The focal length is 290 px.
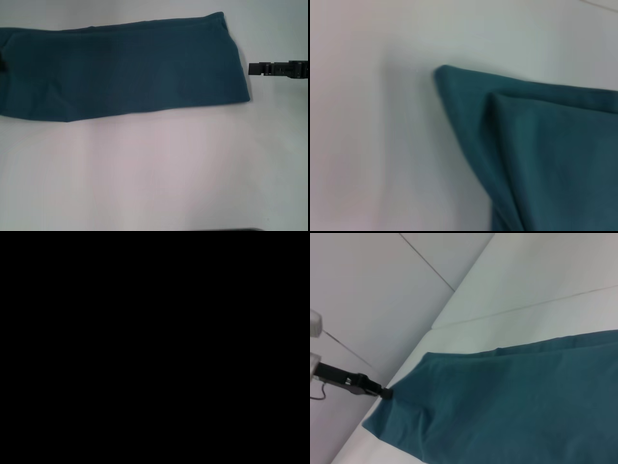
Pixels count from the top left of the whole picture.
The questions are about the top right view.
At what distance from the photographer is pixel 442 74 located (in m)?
0.277

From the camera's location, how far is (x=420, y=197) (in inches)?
9.94

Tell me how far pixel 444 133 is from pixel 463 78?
57 mm

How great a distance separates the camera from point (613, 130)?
12.85 inches

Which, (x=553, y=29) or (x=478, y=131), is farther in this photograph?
(x=553, y=29)

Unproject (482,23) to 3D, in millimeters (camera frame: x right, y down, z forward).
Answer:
(23, -99, 310)

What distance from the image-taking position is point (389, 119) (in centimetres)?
26.0

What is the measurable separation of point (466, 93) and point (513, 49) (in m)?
0.079

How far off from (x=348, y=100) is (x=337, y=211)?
9.1 cm

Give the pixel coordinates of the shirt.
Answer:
(536,143)

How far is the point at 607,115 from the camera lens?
330mm

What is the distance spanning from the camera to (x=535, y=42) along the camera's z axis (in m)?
0.325

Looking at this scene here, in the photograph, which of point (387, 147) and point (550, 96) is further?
point (550, 96)

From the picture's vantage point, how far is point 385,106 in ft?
0.861

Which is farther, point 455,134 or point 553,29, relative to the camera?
point 553,29

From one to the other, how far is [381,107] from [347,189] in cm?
7.4

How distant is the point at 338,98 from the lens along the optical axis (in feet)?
0.827

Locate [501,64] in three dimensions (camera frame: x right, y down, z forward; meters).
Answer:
(0.042, -0.054, 0.305)
